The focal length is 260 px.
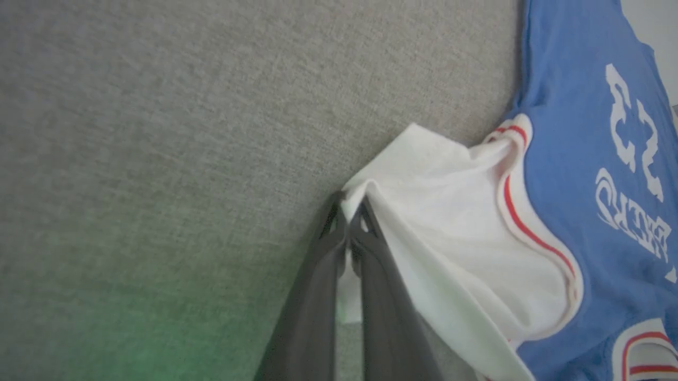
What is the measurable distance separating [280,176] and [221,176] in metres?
0.017

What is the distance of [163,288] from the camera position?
6.9cm

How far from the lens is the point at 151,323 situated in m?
0.068

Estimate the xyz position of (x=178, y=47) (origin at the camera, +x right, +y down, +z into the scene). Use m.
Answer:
(-0.043, -0.036, 0.068)

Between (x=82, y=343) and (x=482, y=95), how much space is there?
159 millimetres

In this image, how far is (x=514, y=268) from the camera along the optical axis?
0.402 ft

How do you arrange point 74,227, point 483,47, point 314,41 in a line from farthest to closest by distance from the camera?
point 483,47, point 314,41, point 74,227

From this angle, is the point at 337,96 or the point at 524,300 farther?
the point at 524,300

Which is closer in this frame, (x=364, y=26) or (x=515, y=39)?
(x=364, y=26)

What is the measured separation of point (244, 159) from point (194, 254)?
30 millimetres

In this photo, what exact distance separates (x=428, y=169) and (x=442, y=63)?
0.043 metres

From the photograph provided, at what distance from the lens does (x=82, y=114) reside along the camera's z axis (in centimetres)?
6.1

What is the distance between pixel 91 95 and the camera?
6.1 centimetres

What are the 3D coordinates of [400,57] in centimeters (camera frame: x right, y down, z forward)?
(2.3, -4.6, 9.5)

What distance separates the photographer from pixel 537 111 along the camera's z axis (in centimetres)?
12.2

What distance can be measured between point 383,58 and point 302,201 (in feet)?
0.192

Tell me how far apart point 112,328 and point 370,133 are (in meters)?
0.094

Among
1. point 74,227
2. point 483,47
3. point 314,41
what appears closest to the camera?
point 74,227

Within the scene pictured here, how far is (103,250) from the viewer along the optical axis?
6.3 cm

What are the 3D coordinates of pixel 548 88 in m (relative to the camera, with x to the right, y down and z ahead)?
(0.108, -0.047, 0.128)

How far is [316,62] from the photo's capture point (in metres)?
0.082

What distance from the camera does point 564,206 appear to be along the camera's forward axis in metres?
0.142

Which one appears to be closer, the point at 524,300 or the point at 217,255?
the point at 217,255
